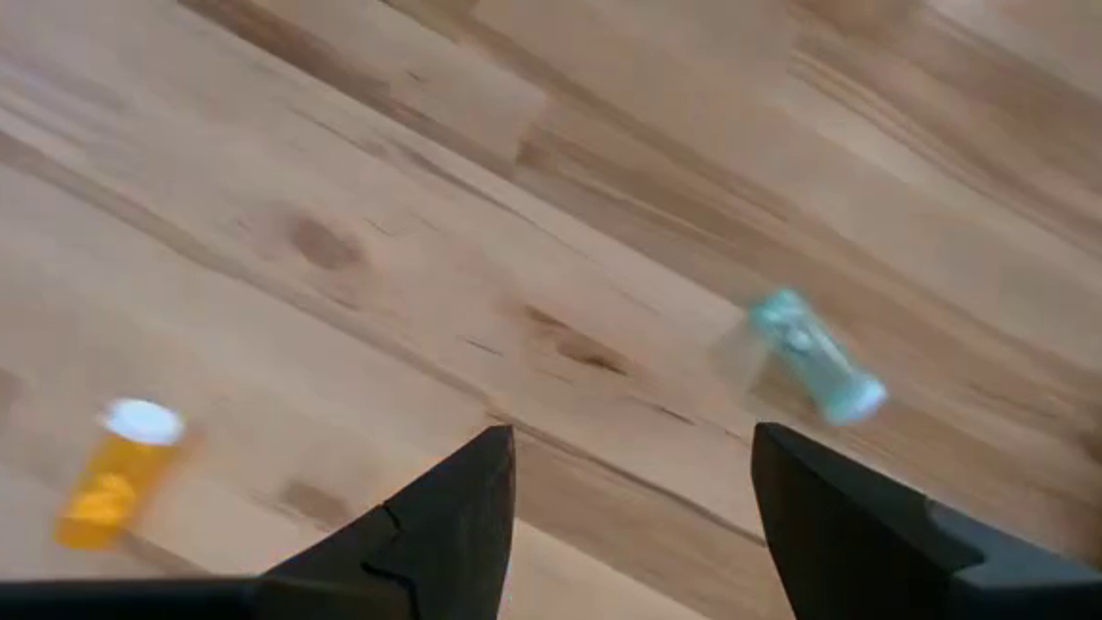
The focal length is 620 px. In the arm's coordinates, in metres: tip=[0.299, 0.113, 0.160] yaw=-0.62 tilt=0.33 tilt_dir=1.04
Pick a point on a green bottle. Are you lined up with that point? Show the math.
Green bottle: at (815, 358)
Going straight down, the gripper lands at: (620, 373)
Error right in the picture: about 0.090 m
Error up in the picture: about 0.006 m
Picture right, in the arm's axes = (cos(yaw), sin(yaw)) = (cos(-0.62), sin(-0.62)) = (0.814, -0.581)
Picture up, in the arm's axes = (-sin(yaw), cos(yaw)) = (0.581, 0.814)
Move = error right * picture right + error up * picture up = 0.090 * (0.814, -0.581) + 0.006 * (0.581, 0.814) = (0.077, -0.047) m
New position = tip + move = (0.299, 0.113) + (0.077, -0.047) = (0.376, 0.066) m
Length of the move = sqrt(0.077^2 + (-0.047)^2) = 0.090 m
Lined up (within 0.02 m)? 0.090 >= 0.02, so no
